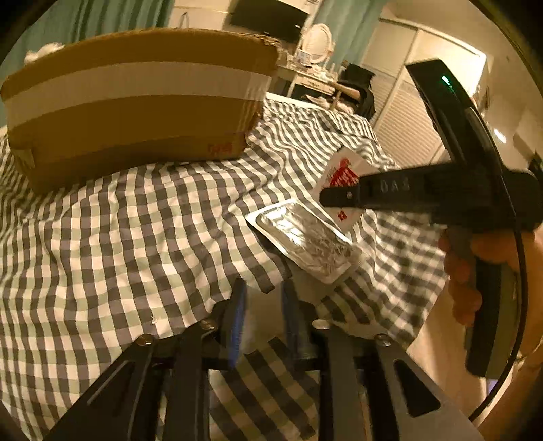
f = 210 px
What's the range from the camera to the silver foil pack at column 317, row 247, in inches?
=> 7.0 inches
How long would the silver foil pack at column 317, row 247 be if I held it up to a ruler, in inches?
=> 3.8 inches
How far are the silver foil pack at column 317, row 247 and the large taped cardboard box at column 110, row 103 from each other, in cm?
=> 21.9 centimetres
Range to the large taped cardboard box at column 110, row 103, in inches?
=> 4.3 inches
